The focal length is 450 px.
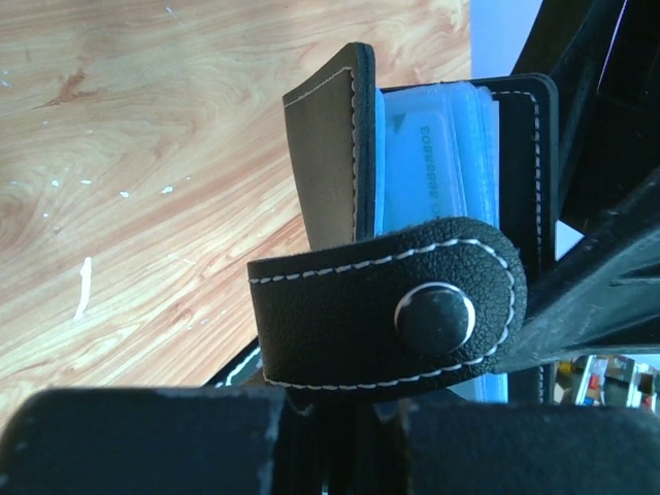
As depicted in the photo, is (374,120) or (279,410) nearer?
(279,410)

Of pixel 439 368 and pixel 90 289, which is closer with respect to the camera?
pixel 439 368

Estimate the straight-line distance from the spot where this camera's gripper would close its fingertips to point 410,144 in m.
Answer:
0.07

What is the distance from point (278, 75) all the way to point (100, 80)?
0.425 ft

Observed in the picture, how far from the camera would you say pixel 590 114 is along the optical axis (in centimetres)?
14.7

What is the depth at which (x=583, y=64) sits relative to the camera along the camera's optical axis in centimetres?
13.2

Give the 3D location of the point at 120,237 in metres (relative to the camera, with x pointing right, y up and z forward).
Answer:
(-0.116, 0.005, 0.250)

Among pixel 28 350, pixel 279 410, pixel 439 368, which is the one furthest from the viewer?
pixel 28 350

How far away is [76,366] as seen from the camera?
244 millimetres

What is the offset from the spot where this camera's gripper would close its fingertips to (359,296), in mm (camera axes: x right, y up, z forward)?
(-1, 11, -79)

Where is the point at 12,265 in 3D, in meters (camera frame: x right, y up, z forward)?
(-0.147, -0.008, 0.212)

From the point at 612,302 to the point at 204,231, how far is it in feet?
0.80

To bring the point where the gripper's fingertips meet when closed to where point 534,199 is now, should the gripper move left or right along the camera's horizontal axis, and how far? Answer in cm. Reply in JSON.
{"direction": "right", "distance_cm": 4.6}

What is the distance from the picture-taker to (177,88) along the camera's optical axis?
261 millimetres

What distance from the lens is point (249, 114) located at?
12.08 inches

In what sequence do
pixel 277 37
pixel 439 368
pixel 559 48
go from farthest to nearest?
pixel 277 37, pixel 559 48, pixel 439 368

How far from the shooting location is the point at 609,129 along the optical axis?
14.5 centimetres

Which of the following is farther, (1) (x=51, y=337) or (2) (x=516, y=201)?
(1) (x=51, y=337)

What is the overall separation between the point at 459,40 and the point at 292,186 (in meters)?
0.34

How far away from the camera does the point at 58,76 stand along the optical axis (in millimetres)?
212

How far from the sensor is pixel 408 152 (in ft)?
0.32

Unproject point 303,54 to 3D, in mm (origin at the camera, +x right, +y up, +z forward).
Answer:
(-20, 146, 338)

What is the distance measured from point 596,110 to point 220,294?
0.821ft

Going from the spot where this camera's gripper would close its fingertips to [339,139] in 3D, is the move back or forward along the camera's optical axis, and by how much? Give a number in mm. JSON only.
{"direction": "back", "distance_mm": 47}

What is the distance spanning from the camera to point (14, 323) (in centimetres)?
21.7

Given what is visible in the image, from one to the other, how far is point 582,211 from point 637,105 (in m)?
0.04

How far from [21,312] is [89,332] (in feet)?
0.12
